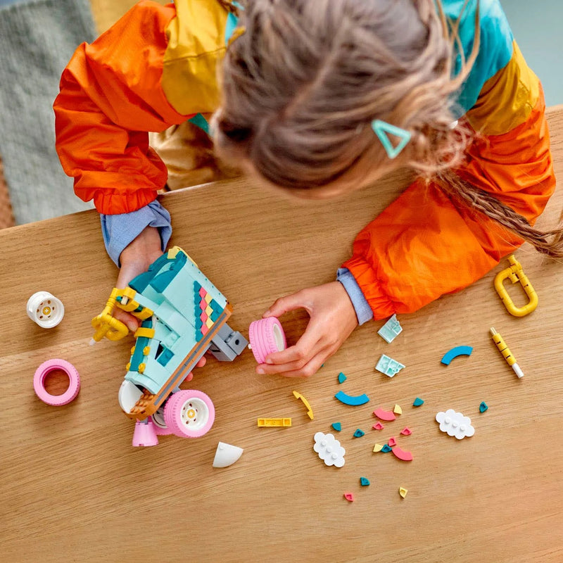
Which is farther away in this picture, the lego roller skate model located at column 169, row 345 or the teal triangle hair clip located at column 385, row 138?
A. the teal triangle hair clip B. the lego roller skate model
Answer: B
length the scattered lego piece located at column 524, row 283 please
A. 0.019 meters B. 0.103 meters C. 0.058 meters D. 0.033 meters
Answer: C
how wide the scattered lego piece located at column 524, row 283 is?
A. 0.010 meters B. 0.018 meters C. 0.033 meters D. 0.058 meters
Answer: C
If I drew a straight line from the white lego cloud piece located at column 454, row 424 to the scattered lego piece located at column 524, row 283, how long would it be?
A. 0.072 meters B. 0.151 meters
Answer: B
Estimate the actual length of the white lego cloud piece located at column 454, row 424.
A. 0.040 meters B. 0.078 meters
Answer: A
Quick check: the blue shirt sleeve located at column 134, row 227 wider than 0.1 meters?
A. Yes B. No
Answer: B
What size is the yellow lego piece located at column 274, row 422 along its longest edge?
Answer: 0.031 meters
